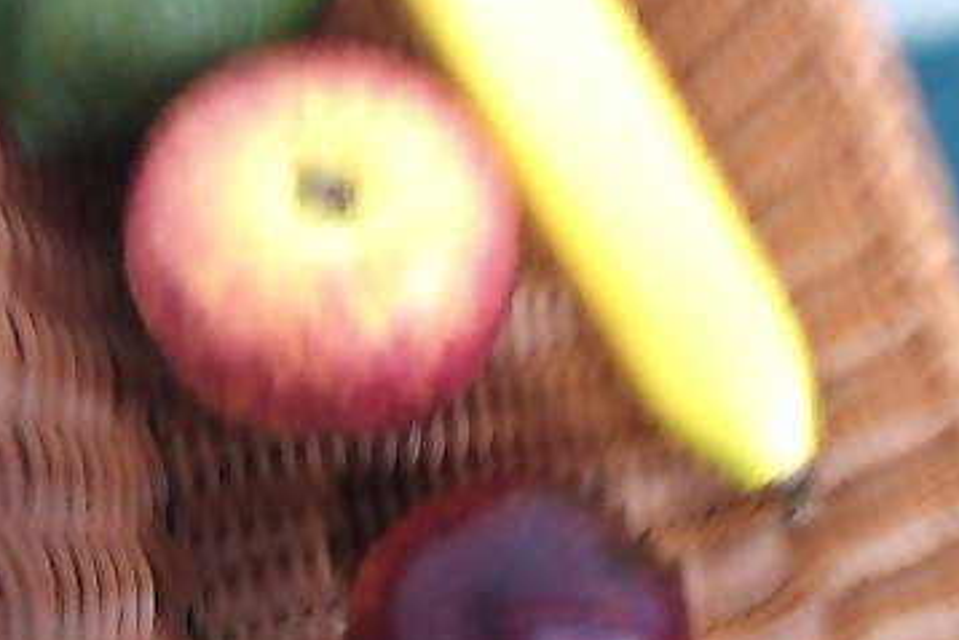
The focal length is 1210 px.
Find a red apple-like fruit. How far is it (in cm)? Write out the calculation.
Position in the image: (320, 202)
Opposite edges: (127, 236), (515, 236)
Apparent size = 515 - 127 = 388 px
Physical size ≈ 6.4 cm
Distance from the camera = focal length × physical size / apparent size = 1210 × 6.4 / 388 = 20.0 cm
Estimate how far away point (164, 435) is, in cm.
25.0
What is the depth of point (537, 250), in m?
0.274
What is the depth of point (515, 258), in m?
0.222
